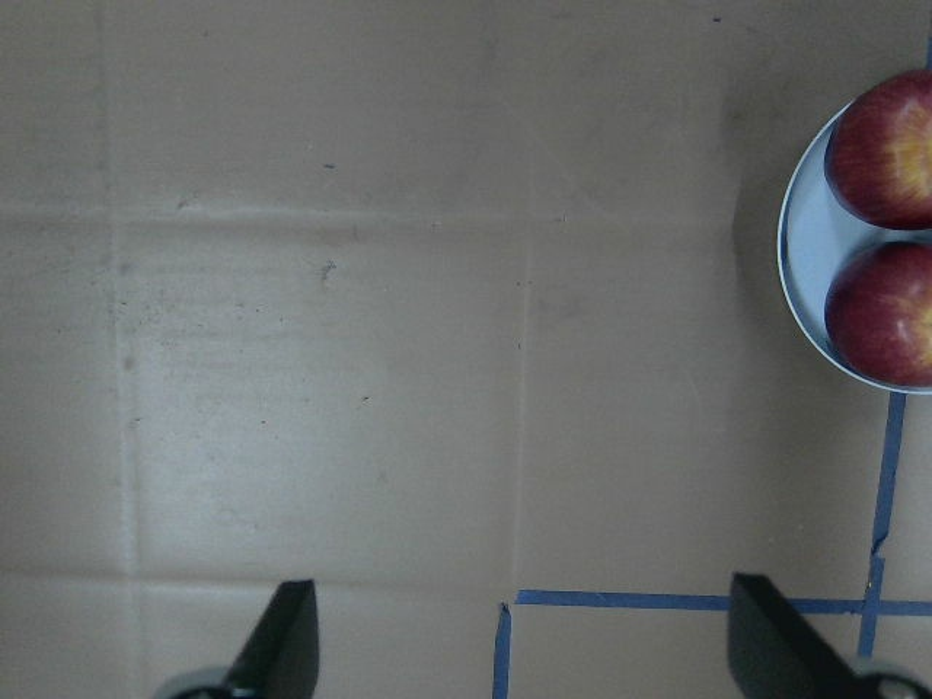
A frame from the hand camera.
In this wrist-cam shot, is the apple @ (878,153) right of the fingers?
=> yes
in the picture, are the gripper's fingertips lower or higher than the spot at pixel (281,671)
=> higher
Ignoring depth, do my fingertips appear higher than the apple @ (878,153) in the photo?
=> no
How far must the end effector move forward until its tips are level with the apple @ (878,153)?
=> approx. 18.0 cm
